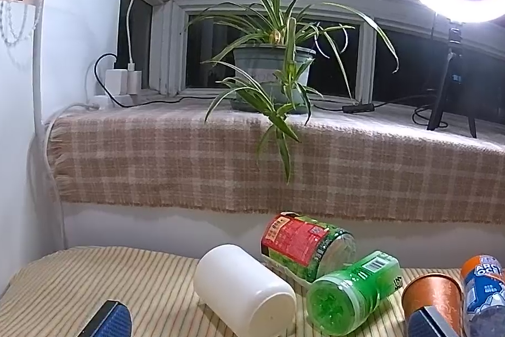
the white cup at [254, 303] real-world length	11.4 centimetres
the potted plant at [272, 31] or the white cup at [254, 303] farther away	the potted plant
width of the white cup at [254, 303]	6.7 centimetres
